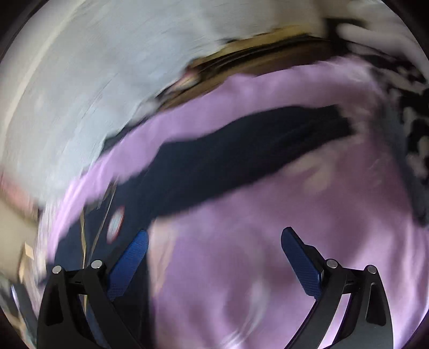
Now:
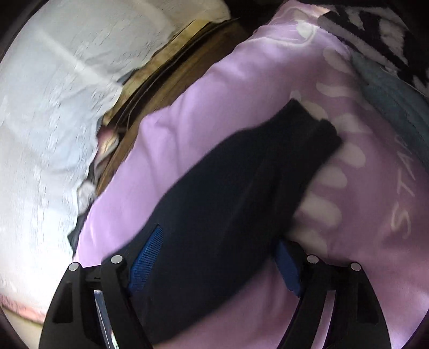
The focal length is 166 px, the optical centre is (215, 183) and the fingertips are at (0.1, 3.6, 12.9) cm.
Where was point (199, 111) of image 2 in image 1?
[281, 86]
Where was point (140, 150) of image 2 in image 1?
[227, 92]
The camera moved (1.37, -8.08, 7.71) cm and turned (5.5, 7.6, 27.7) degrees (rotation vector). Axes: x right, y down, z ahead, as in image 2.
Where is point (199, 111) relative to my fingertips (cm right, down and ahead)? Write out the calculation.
Match in image 1: (281, 86)
Lens distortion: too large to triangulate
Depth by eye: about 16.3 cm
Right of the camera: about -1.7 cm
Down from the camera: about -7.7 cm
Offset = (right, down, depth) - fingertips = (-1.7, -7.7, 16.3) - (0.1, 3.6, 12.9) = (-1.8, -11.3, 3.4) cm
Between the fingers? no
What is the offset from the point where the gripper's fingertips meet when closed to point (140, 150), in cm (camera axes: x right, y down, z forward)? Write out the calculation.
Match in image 1: (227, 92)
Lens distortion: too large to triangulate
Depth by eye: about 21.1 cm
Right of the camera: about -10.4 cm
Down from the camera: about -4.6 cm
Offset = (right, down, depth) - fingertips = (-10.4, -4.6, 21.1) - (0.1, 3.6, 12.9) = (-10.5, -8.2, 8.2) cm
Between the fingers? no
